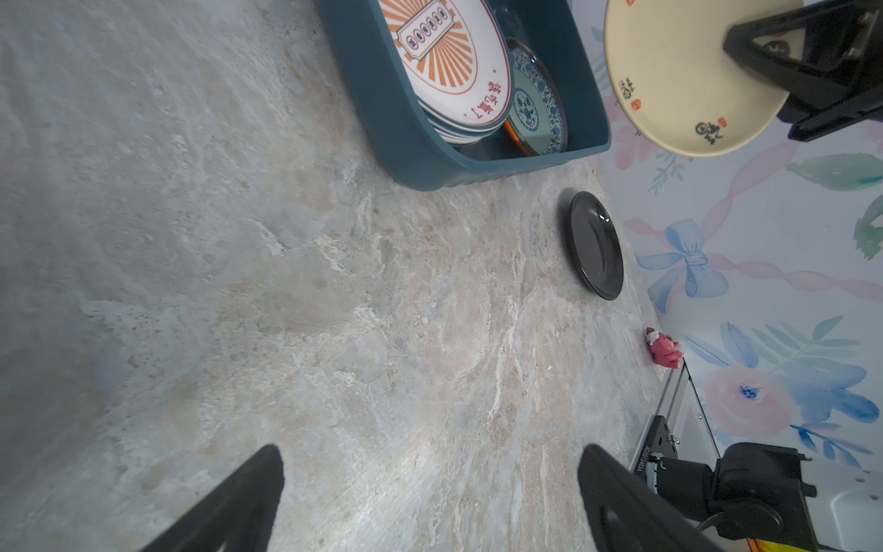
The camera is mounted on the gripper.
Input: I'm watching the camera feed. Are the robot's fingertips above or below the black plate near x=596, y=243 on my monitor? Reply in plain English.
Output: In the 2D image, the robot's fingertips are below the black plate near x=596, y=243.
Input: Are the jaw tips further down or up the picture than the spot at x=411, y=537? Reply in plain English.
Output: The jaw tips are further up in the picture.
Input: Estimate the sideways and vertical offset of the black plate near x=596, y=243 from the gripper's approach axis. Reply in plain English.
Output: Go 24.0 centimetres right and 7.2 centimetres down.
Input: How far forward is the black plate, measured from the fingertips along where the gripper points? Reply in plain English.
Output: Around 36.9 centimetres forward.
